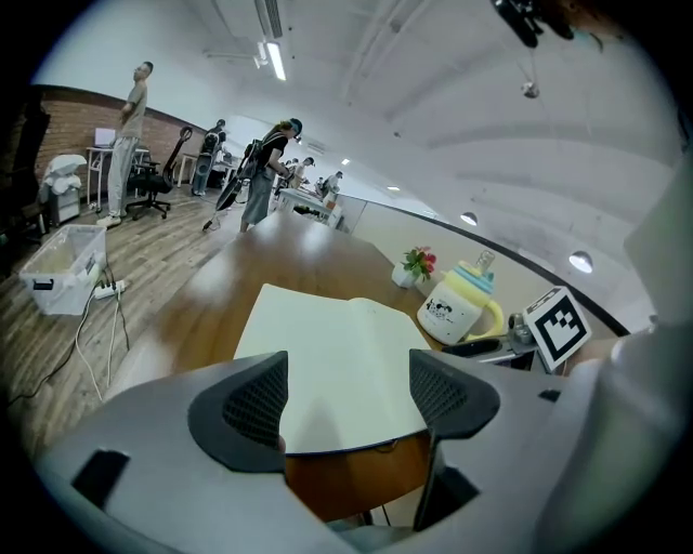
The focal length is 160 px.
Query: Tell me if point [434, 372] is nearer to the camera than 11 centimetres. Return a boolean.
Result: true
Query: Locate a notebook and estimate the distance from the camera (cm).
Result: [335, 352], 17.7 centimetres
